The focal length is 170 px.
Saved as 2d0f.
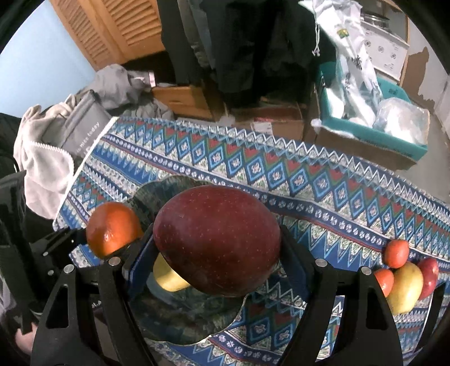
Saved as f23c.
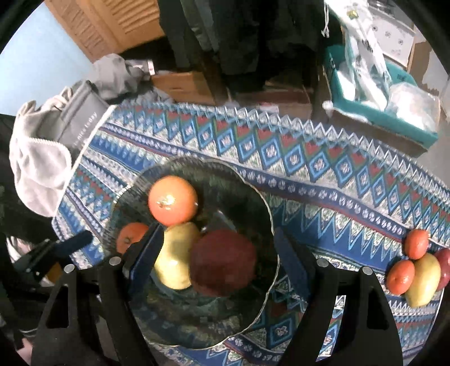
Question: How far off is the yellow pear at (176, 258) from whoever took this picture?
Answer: 0.167 m

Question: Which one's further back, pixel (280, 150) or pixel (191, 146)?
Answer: pixel (191, 146)

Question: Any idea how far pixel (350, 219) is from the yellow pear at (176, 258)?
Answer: 0.206 m

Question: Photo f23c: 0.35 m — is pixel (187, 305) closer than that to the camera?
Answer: yes

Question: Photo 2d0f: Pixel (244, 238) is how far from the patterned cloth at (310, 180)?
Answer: 0.189 m

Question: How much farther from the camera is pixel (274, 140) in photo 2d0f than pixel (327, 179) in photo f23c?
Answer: 0.082 m

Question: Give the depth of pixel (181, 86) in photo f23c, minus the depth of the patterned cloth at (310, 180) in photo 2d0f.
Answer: 0.497 m

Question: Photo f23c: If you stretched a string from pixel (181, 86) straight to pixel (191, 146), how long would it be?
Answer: 0.599 m

